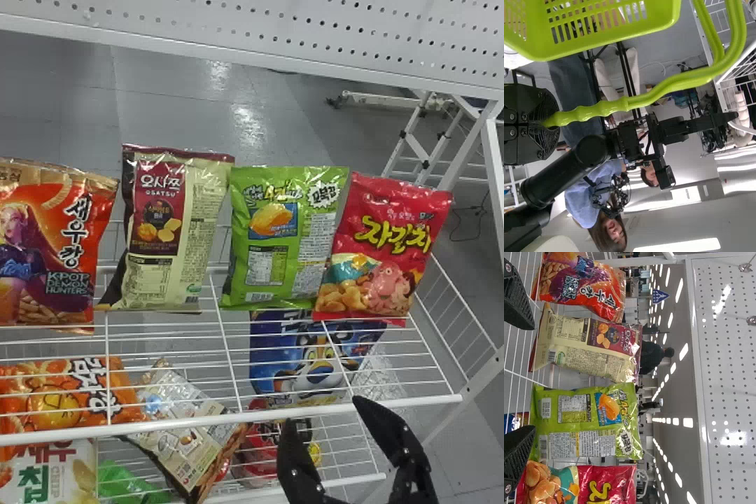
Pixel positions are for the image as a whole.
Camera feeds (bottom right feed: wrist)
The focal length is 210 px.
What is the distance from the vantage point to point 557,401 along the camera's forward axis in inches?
15.85

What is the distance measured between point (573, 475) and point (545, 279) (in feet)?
1.355

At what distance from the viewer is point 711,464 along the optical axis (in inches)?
17.36

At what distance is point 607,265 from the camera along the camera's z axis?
50.5cm

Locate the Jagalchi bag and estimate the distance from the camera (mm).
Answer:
[598, 486], 403 mm

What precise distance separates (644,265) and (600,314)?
0.210m

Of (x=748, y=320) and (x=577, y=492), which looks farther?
(x=748, y=320)

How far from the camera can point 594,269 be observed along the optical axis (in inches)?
18.57

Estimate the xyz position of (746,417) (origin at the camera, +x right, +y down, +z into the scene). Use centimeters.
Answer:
(24.6, 8.4, 45.4)

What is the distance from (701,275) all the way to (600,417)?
431 mm

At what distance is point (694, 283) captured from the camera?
53.0 cm

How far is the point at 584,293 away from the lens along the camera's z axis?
1.483 feet

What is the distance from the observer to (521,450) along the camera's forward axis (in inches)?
4.89

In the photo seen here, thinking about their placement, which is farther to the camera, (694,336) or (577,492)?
(694,336)

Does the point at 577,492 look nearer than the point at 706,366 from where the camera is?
Yes

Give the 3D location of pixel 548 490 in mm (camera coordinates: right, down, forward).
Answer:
(-143, 198, 352)

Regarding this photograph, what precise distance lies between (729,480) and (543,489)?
0.365 metres

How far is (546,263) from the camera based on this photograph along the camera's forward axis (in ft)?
1.455
